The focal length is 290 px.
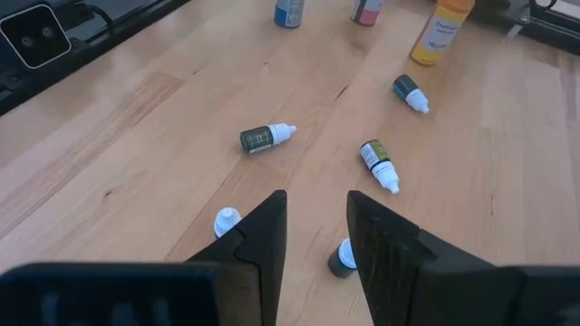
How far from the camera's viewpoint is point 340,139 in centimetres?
26.9

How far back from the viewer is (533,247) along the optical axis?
0.759 ft

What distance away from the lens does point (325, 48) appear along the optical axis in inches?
13.64

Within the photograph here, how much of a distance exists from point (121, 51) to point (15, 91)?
9.7cm

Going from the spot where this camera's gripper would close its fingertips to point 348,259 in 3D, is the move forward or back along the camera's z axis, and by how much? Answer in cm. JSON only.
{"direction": "forward", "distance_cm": 7.0}

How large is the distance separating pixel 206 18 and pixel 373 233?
351 mm

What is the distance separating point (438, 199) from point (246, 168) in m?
0.16

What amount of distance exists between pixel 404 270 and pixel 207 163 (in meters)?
0.19

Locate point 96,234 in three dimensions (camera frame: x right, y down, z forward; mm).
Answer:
(-128, 48, 193)

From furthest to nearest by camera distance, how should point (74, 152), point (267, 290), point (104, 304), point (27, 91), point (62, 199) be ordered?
1. point (27, 91)
2. point (74, 152)
3. point (62, 199)
4. point (267, 290)
5. point (104, 304)

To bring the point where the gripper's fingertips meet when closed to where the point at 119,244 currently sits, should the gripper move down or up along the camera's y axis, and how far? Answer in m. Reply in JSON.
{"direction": "down", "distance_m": 0.035}

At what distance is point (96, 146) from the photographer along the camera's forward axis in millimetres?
231

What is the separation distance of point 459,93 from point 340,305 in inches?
10.90

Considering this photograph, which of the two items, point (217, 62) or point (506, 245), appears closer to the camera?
point (506, 245)

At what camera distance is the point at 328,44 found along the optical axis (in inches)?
13.82

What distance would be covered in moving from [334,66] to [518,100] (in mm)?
222

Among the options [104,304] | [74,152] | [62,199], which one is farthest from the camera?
[74,152]

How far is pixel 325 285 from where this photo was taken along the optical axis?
19.4 cm

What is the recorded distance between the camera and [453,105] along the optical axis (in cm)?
31.8

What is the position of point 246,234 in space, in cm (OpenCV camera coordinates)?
(-1.0, 1.7, 7.1)

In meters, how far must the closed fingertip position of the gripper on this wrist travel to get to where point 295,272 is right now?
0.10

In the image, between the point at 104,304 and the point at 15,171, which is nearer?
the point at 104,304

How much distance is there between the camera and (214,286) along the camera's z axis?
0.03 metres

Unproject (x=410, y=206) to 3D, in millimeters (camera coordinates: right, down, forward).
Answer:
(99, 36, 238)

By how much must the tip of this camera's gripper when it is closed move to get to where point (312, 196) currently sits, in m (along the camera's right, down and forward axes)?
(0.008, 0.008, 0.122)

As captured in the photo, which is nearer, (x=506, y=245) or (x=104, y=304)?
(x=104, y=304)

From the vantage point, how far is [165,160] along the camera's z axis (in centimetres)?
23.2
